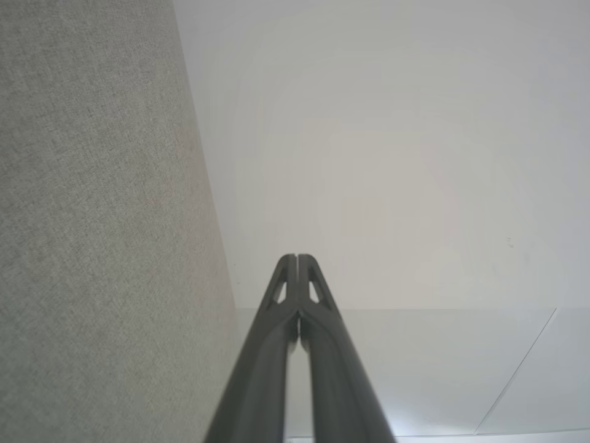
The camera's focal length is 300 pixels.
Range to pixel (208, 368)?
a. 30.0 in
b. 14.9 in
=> b
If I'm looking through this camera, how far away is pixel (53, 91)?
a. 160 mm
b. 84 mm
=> a
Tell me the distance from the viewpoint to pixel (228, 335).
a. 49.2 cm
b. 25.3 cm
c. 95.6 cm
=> a
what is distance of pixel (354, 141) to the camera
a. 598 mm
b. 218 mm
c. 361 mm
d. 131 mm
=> a
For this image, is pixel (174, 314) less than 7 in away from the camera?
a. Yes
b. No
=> b
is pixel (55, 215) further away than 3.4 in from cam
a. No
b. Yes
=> b
